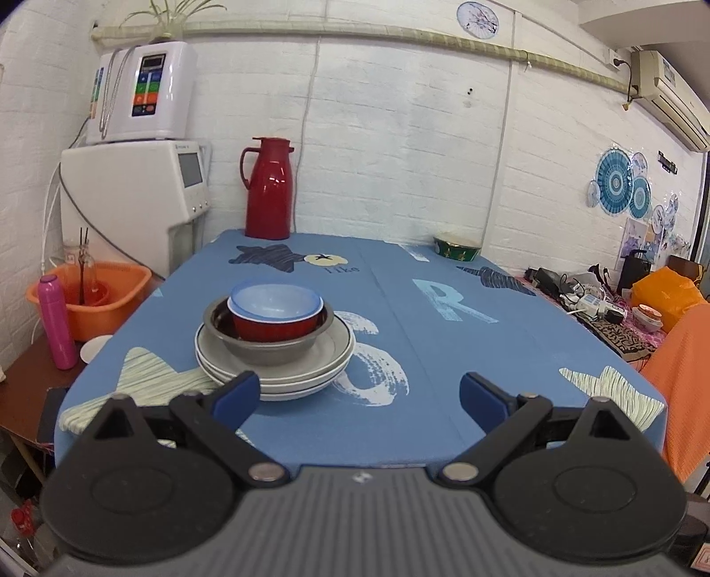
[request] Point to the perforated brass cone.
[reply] not in this picture
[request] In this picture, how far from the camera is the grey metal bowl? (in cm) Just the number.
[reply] 32.5
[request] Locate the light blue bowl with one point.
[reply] column 275, row 302
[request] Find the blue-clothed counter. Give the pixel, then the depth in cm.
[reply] column 399, row 284, 72.9 centimetres
